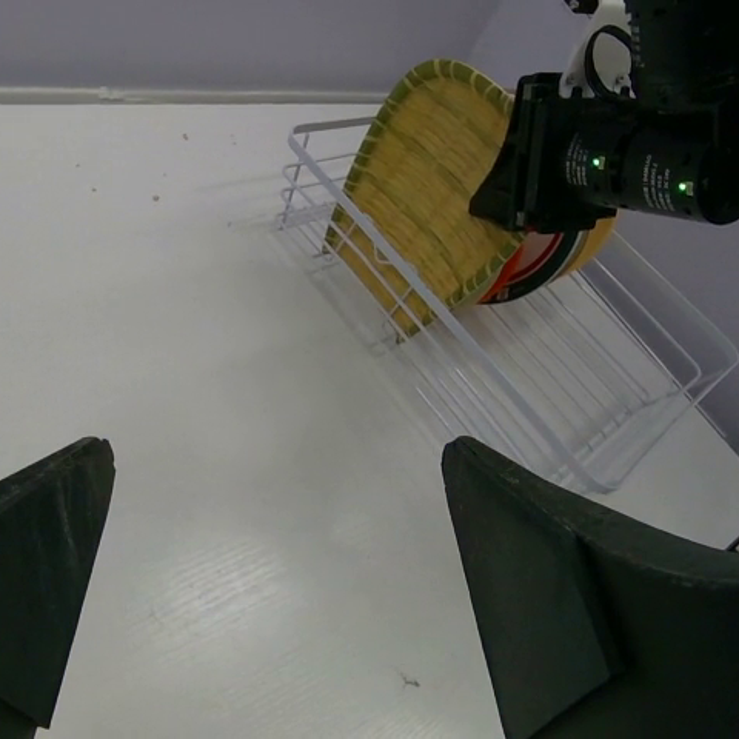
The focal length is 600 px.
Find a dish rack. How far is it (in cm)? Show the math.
Pixel: (571, 376)
Edge pixels: (277, 220), (684, 411)
Size in the image = √((684 - 277)² + (411 - 220)²) = 450 px
Real size ≈ 51.9 cm
Distance = focal length × real size / size in the image = 600 × 51.9 / 450 = 69.2 cm
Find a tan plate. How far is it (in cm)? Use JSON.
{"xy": [431, 145], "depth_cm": 48.7}
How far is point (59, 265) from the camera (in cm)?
49.9
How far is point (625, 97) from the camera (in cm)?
34.9
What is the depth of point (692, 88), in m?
0.284
